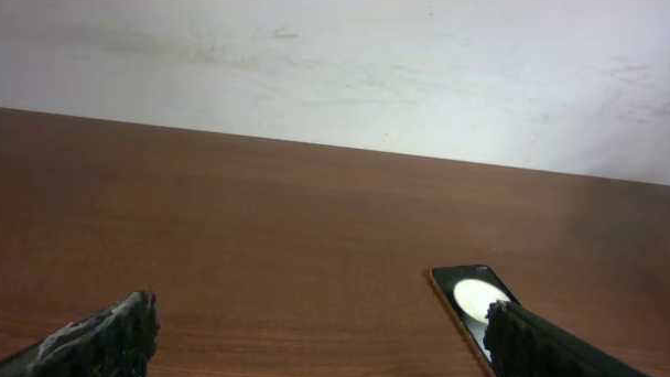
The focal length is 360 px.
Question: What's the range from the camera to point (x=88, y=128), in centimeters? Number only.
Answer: 55.6

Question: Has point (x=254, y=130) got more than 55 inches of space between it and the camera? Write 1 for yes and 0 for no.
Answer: 0

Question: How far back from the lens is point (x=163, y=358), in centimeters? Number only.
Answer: 25.4

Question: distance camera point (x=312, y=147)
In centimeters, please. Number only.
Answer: 61.2

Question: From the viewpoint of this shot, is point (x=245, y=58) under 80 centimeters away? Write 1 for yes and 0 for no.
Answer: 1

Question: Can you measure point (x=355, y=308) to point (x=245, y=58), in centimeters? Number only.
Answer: 41.8

